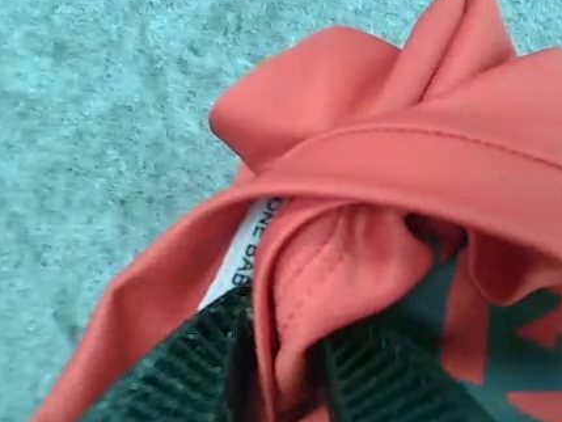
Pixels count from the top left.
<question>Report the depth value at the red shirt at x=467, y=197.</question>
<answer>Roughly 10.4 centimetres from the viewpoint.</answer>
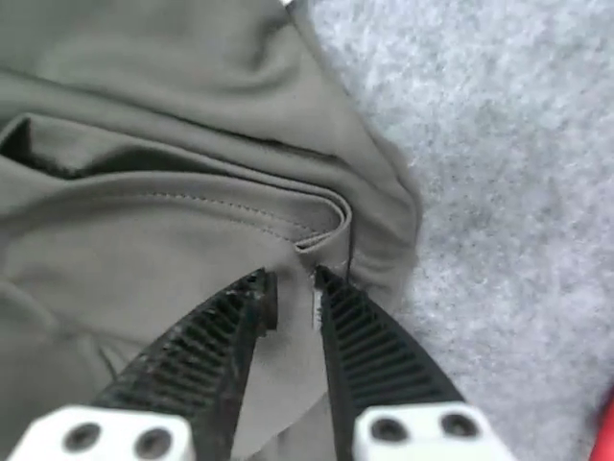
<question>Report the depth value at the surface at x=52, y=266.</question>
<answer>Roughly 13.6 centimetres from the viewpoint.</answer>
